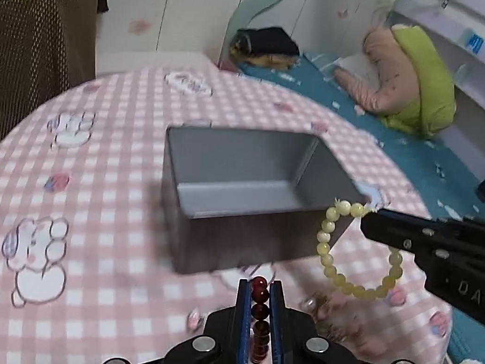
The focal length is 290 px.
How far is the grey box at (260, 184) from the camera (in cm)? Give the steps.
True span ≈ 11.3 cm
Edge pixels: (254, 129), (270, 261)
Apparent span = √((270 - 254)² + (261 - 129)²) = 133 px
Distance = focal length · true span / apparent span = 290 · 11.3 / 133 = 24.6 cm
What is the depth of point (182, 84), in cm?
40.0
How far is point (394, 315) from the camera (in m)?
0.23
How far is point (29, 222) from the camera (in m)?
0.18
